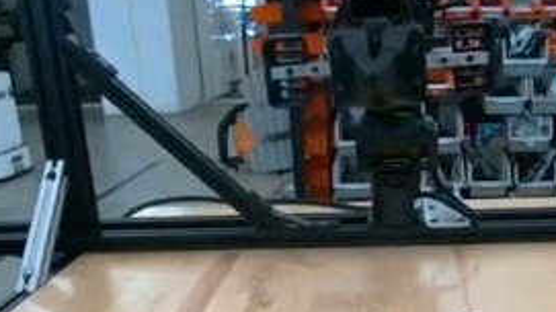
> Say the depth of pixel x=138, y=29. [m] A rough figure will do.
5.1
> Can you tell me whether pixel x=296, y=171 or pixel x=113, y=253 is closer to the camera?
pixel x=113, y=253
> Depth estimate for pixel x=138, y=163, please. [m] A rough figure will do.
3.8
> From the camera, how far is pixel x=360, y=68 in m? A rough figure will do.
0.5
